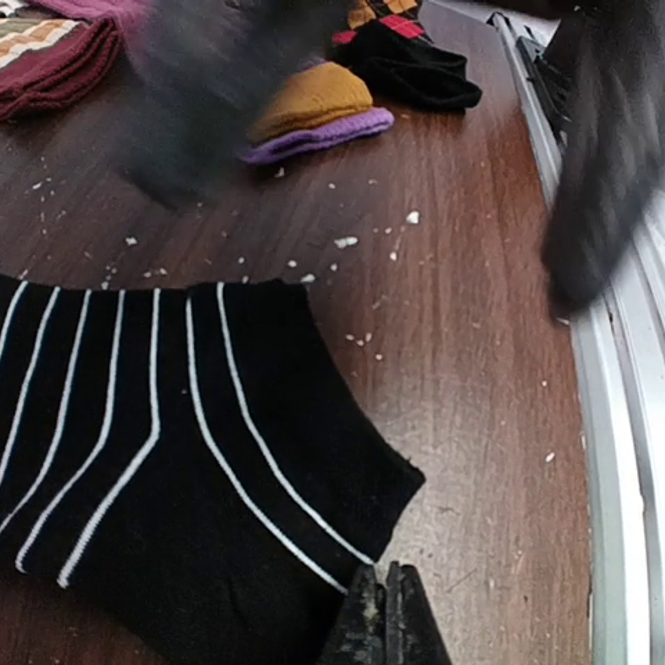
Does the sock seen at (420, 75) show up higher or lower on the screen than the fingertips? higher
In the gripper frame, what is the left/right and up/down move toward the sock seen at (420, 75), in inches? 0.7 inches right, 4.9 inches up
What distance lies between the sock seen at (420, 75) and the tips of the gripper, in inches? 9.1 inches
